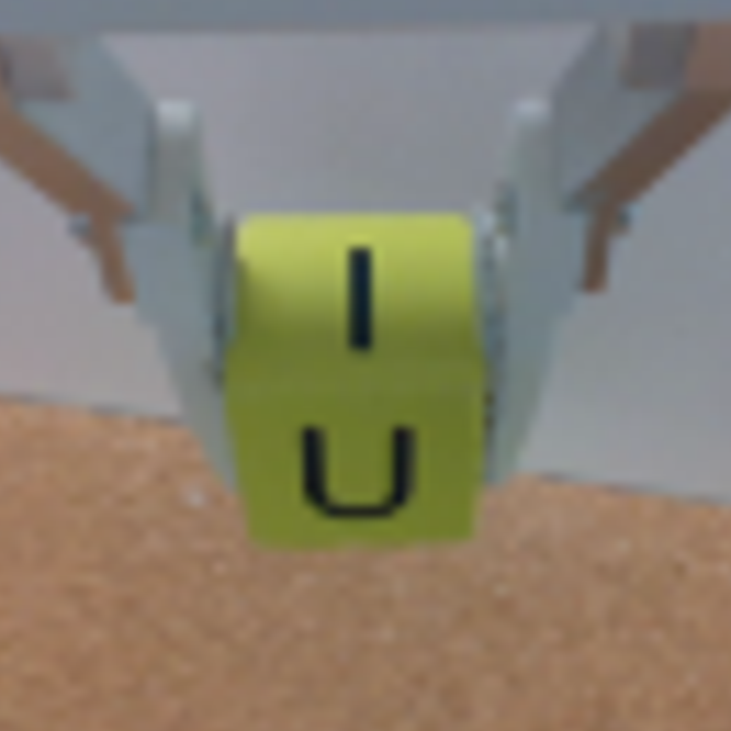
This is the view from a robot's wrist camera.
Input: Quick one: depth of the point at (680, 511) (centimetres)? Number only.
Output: 46.2
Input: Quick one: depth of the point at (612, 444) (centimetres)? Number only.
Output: 46.1
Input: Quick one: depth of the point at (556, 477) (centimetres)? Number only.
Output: 47.1
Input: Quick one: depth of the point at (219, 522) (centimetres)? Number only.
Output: 44.0
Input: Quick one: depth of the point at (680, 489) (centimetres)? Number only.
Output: 46.7
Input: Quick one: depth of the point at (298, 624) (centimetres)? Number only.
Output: 40.8
